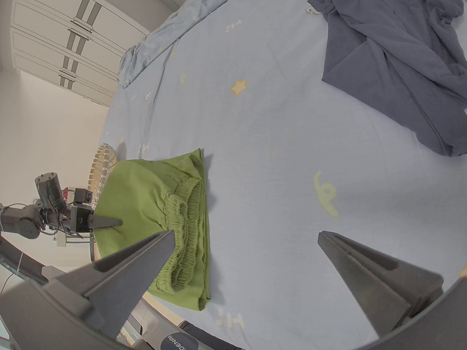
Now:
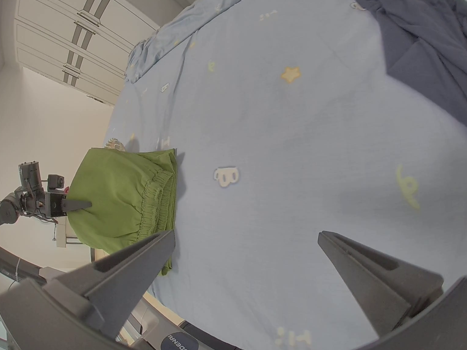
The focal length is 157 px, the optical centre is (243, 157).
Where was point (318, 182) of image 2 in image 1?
[246, 185]
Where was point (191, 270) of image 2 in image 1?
hidden
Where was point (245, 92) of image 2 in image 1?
[203, 104]
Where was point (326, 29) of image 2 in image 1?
[276, 38]
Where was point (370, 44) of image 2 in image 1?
[313, 51]
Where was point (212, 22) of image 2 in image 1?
[190, 32]
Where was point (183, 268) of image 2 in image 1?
hidden
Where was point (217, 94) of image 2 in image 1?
[183, 105]
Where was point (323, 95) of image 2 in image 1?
[259, 107]
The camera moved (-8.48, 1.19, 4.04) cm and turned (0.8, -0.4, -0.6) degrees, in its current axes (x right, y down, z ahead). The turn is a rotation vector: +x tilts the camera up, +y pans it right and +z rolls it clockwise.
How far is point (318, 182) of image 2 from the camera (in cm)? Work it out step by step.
Same point in image 1: (246, 185)
Lens distortion: too large to triangulate
Estimated depth ≈ 17.7 cm
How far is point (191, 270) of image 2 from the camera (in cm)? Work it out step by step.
Same point in image 1: hidden, so can't triangulate
Estimated depth ≈ 23.5 cm
